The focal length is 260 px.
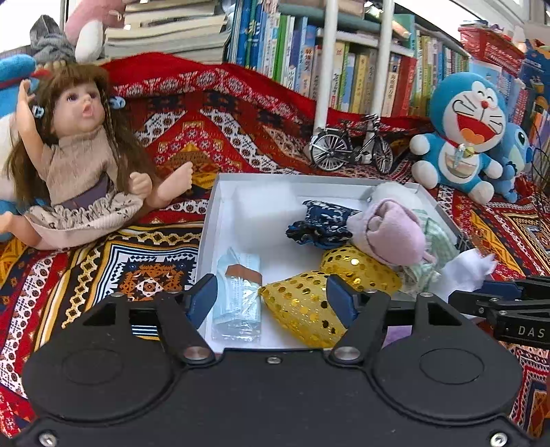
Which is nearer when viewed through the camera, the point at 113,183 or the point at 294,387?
the point at 294,387

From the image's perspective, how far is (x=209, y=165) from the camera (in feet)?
1.247

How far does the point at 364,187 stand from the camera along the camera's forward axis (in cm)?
34.1

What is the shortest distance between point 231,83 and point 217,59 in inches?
1.75

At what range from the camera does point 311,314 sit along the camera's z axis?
0.175 m

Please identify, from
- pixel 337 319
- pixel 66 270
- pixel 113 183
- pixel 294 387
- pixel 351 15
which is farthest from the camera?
pixel 351 15

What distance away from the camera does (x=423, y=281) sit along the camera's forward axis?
200 millimetres

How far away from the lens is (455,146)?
372 millimetres

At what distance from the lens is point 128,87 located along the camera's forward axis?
11.53 inches

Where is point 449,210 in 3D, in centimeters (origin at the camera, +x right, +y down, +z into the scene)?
(30.0, -1.1, 36.2)

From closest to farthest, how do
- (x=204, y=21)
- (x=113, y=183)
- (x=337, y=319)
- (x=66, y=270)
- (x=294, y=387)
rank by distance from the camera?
(x=294, y=387), (x=337, y=319), (x=66, y=270), (x=113, y=183), (x=204, y=21)

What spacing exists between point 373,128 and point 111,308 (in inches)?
18.67

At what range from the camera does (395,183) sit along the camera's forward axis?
0.319 m

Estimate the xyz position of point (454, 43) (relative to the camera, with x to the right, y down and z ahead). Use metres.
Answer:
(0.424, -0.407, 0.380)

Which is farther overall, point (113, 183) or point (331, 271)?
point (113, 183)

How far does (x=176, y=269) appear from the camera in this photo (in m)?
0.229

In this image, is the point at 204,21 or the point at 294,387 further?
the point at 204,21

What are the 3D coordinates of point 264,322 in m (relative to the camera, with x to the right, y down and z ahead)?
(-0.007, 0.085, 0.195)

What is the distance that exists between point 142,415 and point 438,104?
510mm

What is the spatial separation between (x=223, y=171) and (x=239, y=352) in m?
0.347

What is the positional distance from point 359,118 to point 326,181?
0.687 ft

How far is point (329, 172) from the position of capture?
0.429m

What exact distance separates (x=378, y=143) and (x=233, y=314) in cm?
37.8
